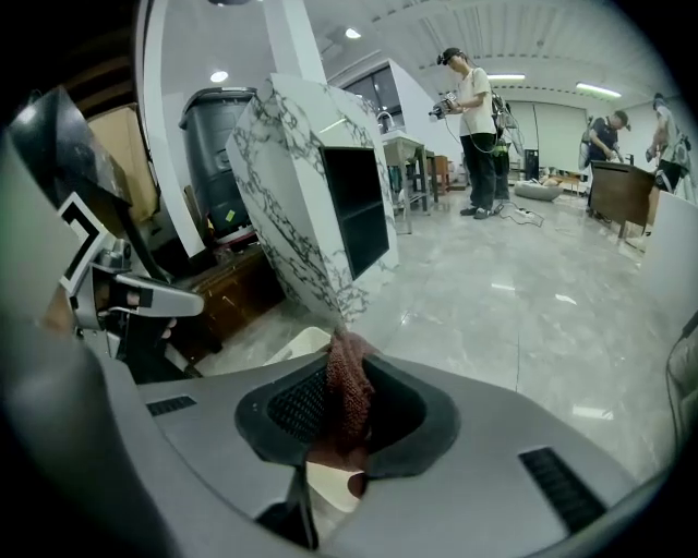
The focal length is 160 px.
more distant of the basket at <300, 348> / the spot at <456, 227>	The spot at <456, 227>
more distant of the spot at <272, 177> / the black bin at <219, 147>	The black bin at <219, 147>
more distant of the spot at <402, 280> / the spot at <388, 158>	The spot at <388, 158>
more distant of the spot at <486, 249> / the spot at <300, 122>	The spot at <486, 249>
the black bin at <219, 147> to the basket at <300, 348> dist	115 centimeters
measured depth of the spot at <390, 143>	106 centimeters
Distance (the spot at <388, 158>, the spot at <272, 177>)	133 centimeters
